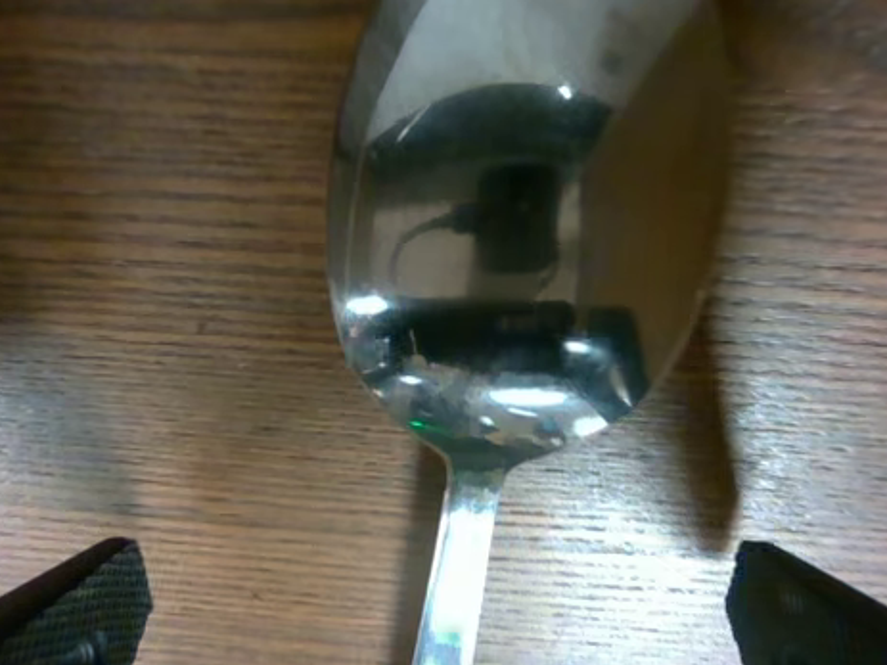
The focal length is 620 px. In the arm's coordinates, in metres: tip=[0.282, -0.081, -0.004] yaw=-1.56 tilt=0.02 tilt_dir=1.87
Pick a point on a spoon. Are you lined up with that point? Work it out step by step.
Spoon: pixel (527, 169)
Where the gripper would land: (430, 562)
Error right in the picture ≈ 0.010 m
Error up in the picture ≈ 0.060 m
Picture right, in the arm's axes = (cos(yaw), sin(yaw)) = (cos(-1.56), sin(-1.56)) = (0.011, -1.000)
Picture up, in the arm's axes = (-sin(yaw), cos(yaw)) = (1.000, 0.011)
Move = error right × picture right + error up × picture up = 0.010 × (0.011, -1.000) + 0.060 × (1.000, 0.011) = (0.060, -0.009) m
Goal = tip + move = (0.282, -0.081) + (0.060, -0.009) = (0.342, -0.090) m
Distance to move = √(0.060² + (-0.009)²) = 0.061 m
Lined up (within 0.02 m)? 0.061 ≥ 0.02, so no
